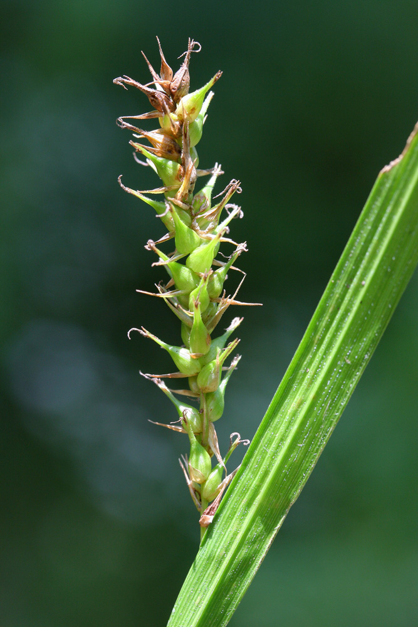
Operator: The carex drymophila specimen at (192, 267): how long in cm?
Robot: 4.2 cm end to end.
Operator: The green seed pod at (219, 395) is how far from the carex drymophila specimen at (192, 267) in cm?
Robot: 1.1 cm
